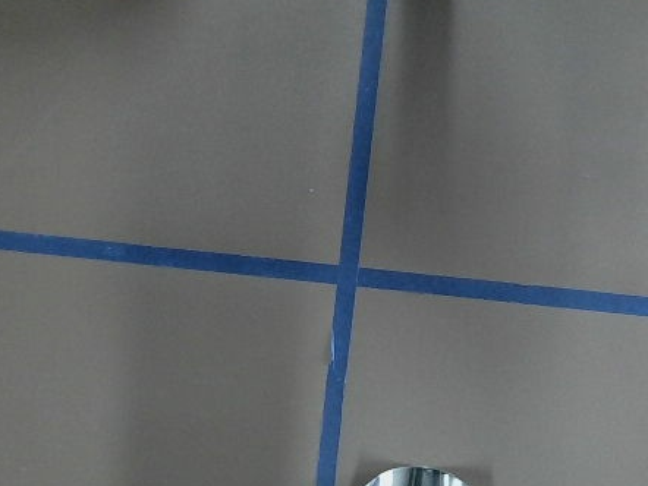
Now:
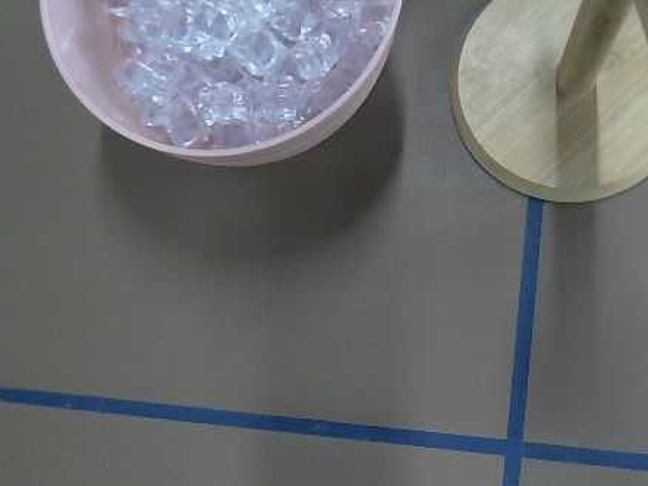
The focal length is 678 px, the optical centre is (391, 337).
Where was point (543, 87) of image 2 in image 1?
out of view
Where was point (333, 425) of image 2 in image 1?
[128, 247]
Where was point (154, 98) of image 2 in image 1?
out of view
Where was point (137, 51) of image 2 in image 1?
out of view
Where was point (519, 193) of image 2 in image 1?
out of view
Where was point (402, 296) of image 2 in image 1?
[212, 86]
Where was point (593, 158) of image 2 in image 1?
out of view
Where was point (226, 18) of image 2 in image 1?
out of view
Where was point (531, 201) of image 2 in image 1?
out of view
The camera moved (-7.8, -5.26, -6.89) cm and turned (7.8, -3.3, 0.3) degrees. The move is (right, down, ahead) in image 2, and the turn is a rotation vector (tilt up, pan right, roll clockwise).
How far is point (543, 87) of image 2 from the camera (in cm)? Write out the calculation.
Same point in image 1: out of view, so can't triangulate
Estimated depth ~ 42.7 cm
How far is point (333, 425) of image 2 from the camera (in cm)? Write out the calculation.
Same point in image 1: (128, 247)
Lens distortion: small
With the camera's turn undone = (128, 247) rotated by (-7.8, 3.3, -0.3) degrees = (174, 342)
Parallax in x = 174 - 333 = -159 px
Pixels from centre = 174 - 391 = -217 px
Depth = (focal length * move right - pixels from centre * move ahead) / parallax = (678 * (-7.8) - (-217) * (-6.89)) / (-159) = (-5288.4 - 1495.13) / (-159) = -6783.53 / (-159) = 42.7 cm
